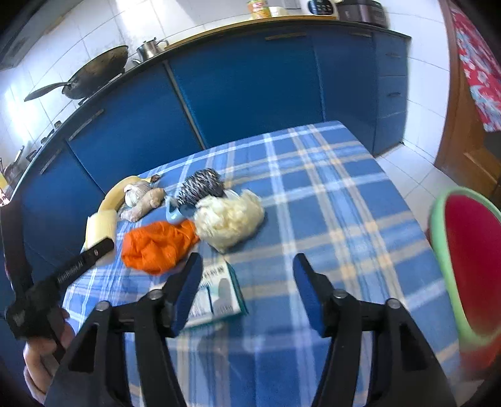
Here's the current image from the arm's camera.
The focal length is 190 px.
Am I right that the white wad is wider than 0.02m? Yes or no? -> yes
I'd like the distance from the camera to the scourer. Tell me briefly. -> Its depth is about 0.233m.
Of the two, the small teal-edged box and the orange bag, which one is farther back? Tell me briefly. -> The orange bag.
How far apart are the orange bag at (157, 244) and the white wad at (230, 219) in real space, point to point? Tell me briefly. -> approx 0.079m
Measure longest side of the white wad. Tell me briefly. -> Somewhere around 0.069m.
